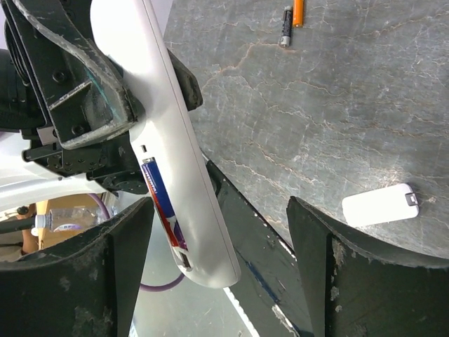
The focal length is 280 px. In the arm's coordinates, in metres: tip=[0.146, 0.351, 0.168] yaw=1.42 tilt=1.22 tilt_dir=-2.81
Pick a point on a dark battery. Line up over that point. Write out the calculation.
Dark battery: pixel (284, 41)
Where the gripper would land: (354, 198)
Offset right in the image ≈ -0.063 m
Offset up in the image ≈ 0.175 m
Image right, in the arm's axes = (cos(yaw), sin(yaw)) = (cos(1.42), sin(1.42)) = (0.150, 0.989)
Image up, in the arm's axes = (-sin(yaw), cos(yaw)) = (-0.989, 0.150)
Move = offset right · image right + offset up · image up = -0.063 · (0.150, 0.989) + 0.175 · (-0.989, 0.150) = (-0.183, -0.036) m
Goal = tip + move = (0.146, 0.351) + (-0.183, -0.036) = (-0.037, 0.315) m
Length of the move = √((-0.183)² + (-0.036)²) = 0.187 m
Lined up already (within 0.02 m)? 0.187 ≥ 0.02, so no
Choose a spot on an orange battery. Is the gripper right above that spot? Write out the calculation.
Orange battery: pixel (298, 17)
Where the gripper would land: (354, 198)
Offset right in the image ≈ -0.043 m
Offset up in the image ≈ 0.193 m
Image right, in the arm's axes = (cos(yaw), sin(yaw)) = (cos(1.42), sin(1.42)) = (0.150, 0.989)
Image up, in the arm's axes = (-sin(yaw), cos(yaw)) = (-0.989, 0.150)
Move = offset right · image right + offset up · image up = -0.043 · (0.150, 0.989) + 0.193 · (-0.989, 0.150) = (-0.197, -0.014) m
Goal = tip + move = (0.146, 0.351) + (-0.197, -0.014) = (-0.051, 0.337) m
Length of the move = √((-0.197)² + (-0.014)²) = 0.197 m
Lined up (within 0.02 m)? 0.197 ≥ 0.02, so no
